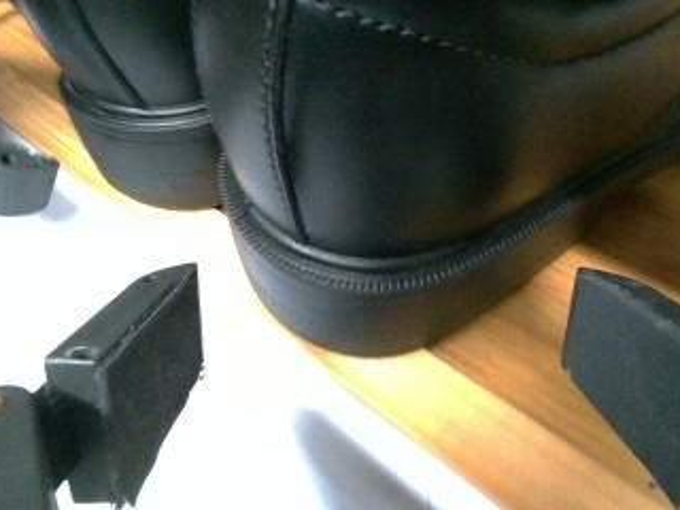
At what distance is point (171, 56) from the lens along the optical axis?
0.12 meters

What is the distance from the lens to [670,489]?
66mm

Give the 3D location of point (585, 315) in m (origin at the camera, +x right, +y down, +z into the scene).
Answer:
(0.045, 0.011, 0.084)

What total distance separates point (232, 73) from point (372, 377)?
0.259 feet

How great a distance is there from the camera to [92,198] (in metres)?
0.17

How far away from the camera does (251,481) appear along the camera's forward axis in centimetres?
11.6

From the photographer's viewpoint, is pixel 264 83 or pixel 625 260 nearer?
pixel 264 83

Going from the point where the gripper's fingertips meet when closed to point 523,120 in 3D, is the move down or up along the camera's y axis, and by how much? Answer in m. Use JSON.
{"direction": "up", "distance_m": 0.029}

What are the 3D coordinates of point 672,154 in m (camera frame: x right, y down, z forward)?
(0.088, -0.027, 0.121)

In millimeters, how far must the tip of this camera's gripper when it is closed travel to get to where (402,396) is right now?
30

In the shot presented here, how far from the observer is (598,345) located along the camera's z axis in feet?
0.27

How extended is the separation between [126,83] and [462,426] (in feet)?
0.41

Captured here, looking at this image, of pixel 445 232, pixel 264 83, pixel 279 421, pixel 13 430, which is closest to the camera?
pixel 13 430

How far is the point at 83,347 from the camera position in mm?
62

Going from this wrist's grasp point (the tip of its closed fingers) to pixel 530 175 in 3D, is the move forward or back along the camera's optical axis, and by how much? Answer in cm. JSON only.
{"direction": "back", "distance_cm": 2.0}

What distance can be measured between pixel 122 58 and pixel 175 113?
1.9 cm

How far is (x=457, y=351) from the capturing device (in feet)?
0.41

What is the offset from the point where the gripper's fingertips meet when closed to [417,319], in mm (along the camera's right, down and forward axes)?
(10, 9, -4)

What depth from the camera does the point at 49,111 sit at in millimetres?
194

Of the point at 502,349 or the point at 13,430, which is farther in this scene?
the point at 502,349

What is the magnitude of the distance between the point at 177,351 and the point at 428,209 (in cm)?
5.3

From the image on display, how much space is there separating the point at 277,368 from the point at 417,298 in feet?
0.17

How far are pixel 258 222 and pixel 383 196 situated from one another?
0.04 metres

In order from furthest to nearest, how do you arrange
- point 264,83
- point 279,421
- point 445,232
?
point 279,421 → point 445,232 → point 264,83

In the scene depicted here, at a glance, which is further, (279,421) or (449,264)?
(279,421)

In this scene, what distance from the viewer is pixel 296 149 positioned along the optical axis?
0.08 m

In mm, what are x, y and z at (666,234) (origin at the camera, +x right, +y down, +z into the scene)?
(98, -6, 138)
